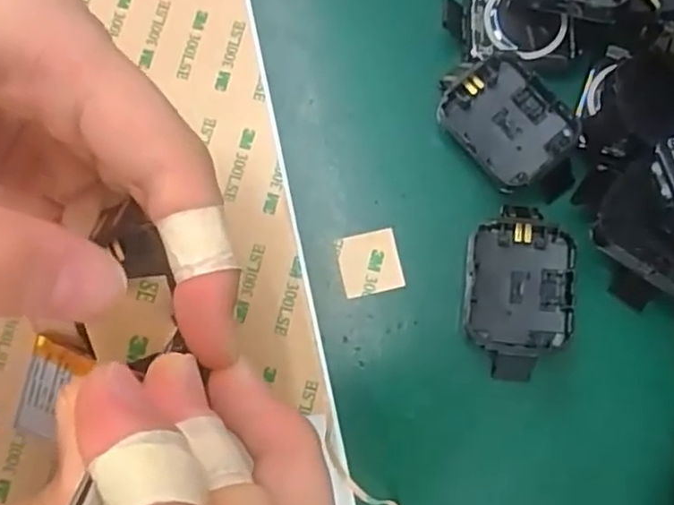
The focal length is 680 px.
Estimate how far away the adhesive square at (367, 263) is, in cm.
22.3
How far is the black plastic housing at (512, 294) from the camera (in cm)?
21.4
